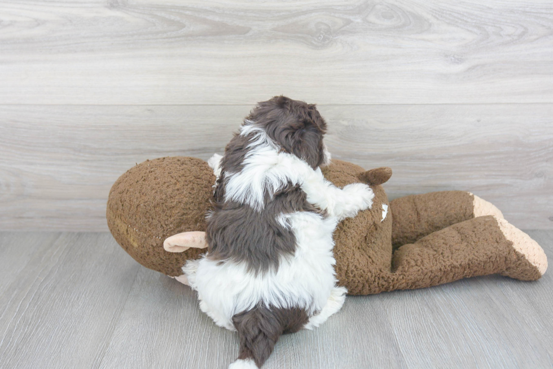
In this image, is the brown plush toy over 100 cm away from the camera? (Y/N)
N
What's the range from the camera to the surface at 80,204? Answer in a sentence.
The depth is 82.3 cm.
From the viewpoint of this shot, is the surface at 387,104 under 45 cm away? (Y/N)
N
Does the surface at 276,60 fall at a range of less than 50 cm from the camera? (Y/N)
N
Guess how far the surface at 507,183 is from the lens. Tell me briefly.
79.5 cm.
